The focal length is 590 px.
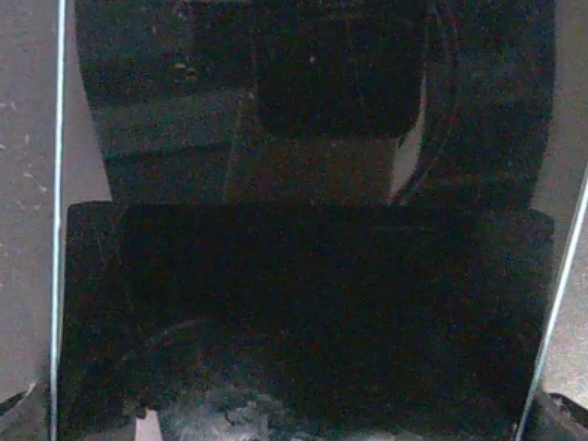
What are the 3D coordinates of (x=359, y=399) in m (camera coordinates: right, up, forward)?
(0.010, -0.027, 0.088)

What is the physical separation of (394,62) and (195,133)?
2.9 cm

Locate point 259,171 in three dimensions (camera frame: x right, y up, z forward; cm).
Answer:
(-0.5, 0.7, 8.2)

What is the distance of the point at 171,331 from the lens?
86mm

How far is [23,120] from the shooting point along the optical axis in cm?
8.4

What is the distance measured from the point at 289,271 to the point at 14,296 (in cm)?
4.4

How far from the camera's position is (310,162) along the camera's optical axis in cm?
8.1

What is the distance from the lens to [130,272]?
8.5 centimetres

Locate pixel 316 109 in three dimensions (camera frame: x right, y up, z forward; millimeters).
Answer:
(3, 15, 80)

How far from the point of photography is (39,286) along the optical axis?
91 millimetres

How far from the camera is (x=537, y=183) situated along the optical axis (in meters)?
0.08

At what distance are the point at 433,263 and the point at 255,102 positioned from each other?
3.4 cm

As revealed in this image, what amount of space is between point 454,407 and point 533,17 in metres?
0.06

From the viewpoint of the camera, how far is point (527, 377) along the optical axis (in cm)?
8.8

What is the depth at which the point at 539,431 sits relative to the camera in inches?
3.43

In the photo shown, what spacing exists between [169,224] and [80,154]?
0.64 inches

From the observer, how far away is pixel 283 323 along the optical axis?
0.09m

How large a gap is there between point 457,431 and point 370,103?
0.05 m
